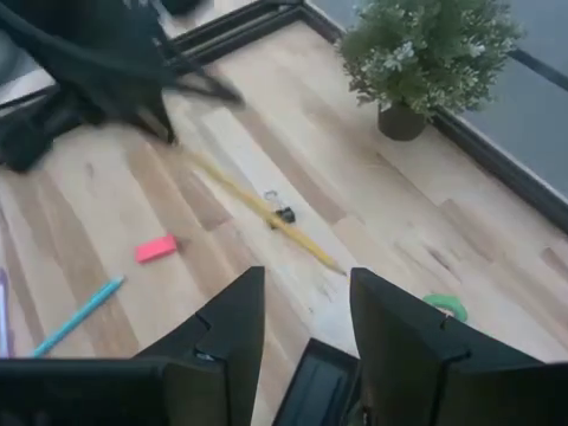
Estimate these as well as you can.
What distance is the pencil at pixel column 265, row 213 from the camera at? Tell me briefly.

The depth of the pencil at pixel column 265, row 213 is 19.9 inches.

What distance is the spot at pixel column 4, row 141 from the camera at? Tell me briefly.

The depth of the spot at pixel column 4, row 141 is 9.2 inches.

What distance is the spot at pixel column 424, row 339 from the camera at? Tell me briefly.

The depth of the spot at pixel column 424, row 339 is 2.6 inches.

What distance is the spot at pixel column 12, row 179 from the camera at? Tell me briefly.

The depth of the spot at pixel column 12, row 179 is 21.8 inches.

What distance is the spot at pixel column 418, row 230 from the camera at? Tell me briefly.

The depth of the spot at pixel column 418, row 230 is 19.1 inches.

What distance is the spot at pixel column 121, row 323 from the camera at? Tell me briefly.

The depth of the spot at pixel column 121, row 323 is 17.3 inches.

